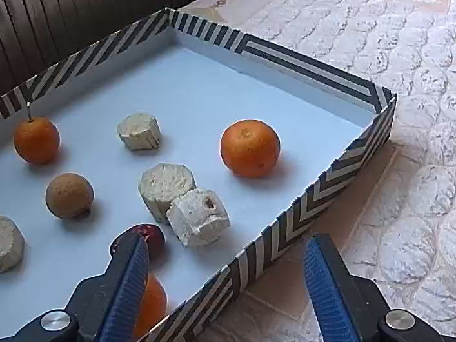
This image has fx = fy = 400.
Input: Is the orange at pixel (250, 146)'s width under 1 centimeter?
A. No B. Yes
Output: A
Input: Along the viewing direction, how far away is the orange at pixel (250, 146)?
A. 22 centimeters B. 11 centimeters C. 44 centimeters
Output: A
